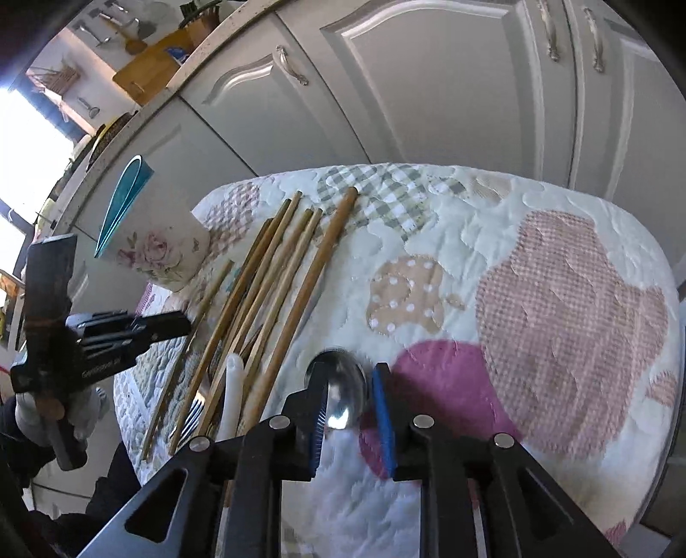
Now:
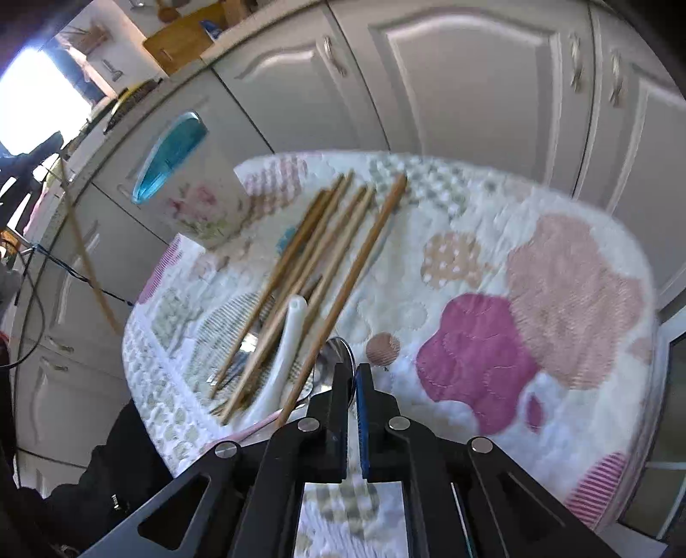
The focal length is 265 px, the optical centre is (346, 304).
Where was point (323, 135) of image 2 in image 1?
[297, 151]
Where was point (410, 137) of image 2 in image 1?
[385, 141]
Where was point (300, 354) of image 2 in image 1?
[244, 412]
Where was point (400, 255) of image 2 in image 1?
[344, 293]
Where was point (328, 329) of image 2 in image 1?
[269, 387]
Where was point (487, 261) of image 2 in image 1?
[452, 292]
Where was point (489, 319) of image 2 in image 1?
[453, 375]
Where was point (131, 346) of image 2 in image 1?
[119, 390]
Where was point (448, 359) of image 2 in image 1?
hidden
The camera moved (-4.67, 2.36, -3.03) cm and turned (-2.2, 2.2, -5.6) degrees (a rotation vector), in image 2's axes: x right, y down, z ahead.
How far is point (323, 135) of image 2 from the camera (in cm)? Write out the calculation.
Same point in image 1: (297, 151)
Lens distortion: too large to triangulate
Estimated depth ≈ 62.8 cm
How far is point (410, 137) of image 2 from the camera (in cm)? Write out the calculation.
Same point in image 1: (385, 141)
Lens distortion: too large to triangulate
Estimated depth ≈ 50.3 cm
